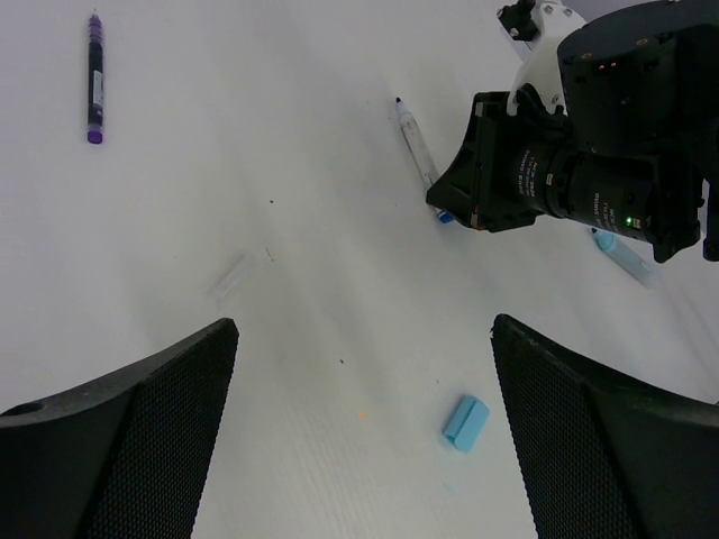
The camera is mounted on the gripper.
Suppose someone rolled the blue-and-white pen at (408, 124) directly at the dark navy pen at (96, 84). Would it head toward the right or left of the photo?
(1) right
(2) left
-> (2) left
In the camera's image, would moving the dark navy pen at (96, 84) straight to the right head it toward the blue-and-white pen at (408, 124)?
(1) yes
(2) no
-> (1) yes
